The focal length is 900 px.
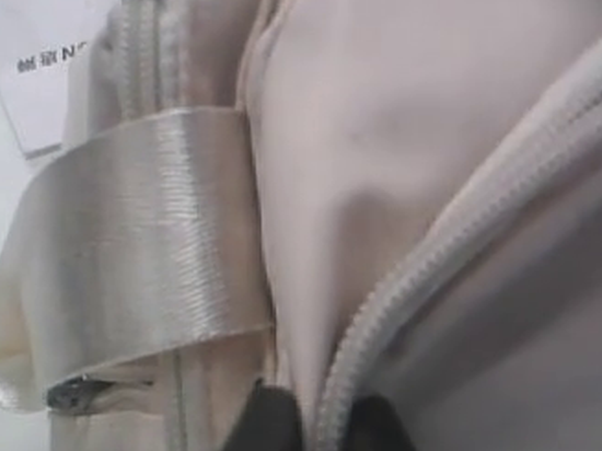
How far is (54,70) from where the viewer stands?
1.098ft

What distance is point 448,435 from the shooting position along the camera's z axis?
162mm

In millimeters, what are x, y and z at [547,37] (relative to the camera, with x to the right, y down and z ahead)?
(44, -33, 160)

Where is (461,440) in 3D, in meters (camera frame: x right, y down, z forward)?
(0.029, 0.039, 0.163)

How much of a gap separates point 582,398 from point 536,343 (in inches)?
0.62

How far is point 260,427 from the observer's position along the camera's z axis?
0.10 metres

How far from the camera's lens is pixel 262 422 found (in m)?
0.11

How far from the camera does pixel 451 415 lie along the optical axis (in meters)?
0.16

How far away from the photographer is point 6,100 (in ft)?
1.07

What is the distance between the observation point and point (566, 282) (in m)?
0.17

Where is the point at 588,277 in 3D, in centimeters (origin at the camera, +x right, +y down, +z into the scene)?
(5.5, 1.0, 17.3)

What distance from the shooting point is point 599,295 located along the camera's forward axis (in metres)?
0.17

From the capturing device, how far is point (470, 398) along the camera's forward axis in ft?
0.53
